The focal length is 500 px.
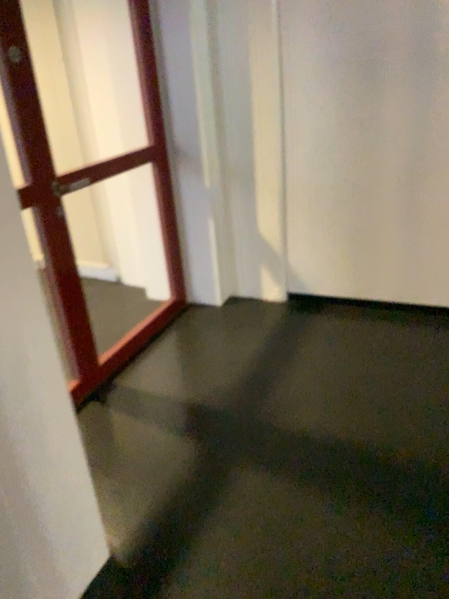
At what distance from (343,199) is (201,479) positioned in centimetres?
180

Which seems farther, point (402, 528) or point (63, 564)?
point (402, 528)

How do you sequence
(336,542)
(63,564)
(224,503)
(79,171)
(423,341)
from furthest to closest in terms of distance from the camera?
1. (423,341)
2. (79,171)
3. (224,503)
4. (336,542)
5. (63,564)

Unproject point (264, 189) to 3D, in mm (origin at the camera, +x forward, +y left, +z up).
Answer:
(3127, -253, 641)

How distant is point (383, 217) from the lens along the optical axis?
292 centimetres

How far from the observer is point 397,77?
260 cm

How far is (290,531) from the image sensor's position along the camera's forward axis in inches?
69.6

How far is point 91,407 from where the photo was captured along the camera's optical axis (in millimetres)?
2508

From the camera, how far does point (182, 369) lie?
2.79 meters

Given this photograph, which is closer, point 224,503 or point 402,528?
point 402,528

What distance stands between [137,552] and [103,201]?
99.2 inches

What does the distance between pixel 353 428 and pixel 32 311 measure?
1.51m

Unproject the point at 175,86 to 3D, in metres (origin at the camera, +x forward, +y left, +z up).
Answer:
(2.89, 0.28, 1.18)

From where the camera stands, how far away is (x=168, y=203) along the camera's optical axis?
3.17m

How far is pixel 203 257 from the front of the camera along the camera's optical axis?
11.1ft

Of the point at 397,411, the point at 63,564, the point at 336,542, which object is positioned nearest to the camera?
the point at 63,564

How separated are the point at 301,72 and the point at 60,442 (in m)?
2.29

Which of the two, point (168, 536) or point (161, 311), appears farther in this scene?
point (161, 311)

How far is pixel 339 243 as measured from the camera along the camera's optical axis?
310 centimetres

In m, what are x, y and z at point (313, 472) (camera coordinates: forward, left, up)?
(2.01, -0.36, -0.72)

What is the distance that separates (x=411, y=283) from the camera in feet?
9.88

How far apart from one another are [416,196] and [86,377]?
6.63 feet

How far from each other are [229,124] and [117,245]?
129 centimetres
